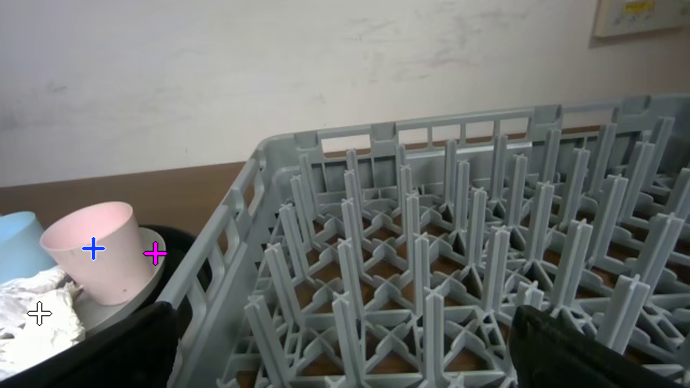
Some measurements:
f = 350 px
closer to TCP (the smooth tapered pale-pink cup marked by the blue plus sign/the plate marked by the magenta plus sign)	The smooth tapered pale-pink cup.
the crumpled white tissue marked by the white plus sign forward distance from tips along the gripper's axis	132 millimetres.
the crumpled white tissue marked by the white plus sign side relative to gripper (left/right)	Left.
